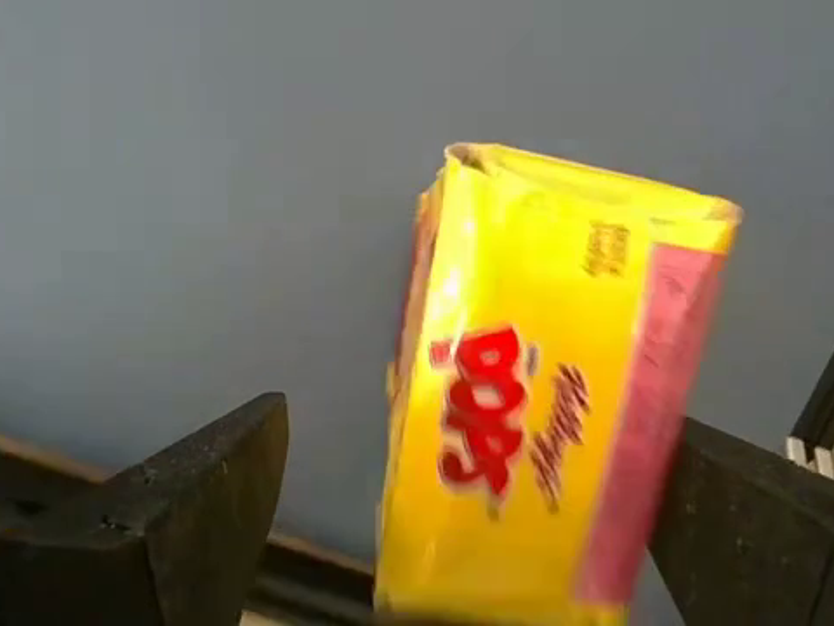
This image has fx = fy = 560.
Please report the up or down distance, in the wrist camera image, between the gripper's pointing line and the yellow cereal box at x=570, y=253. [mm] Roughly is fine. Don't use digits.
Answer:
up: thirty-nine millimetres
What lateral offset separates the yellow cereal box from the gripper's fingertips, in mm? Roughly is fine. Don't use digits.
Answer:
right: twelve millimetres
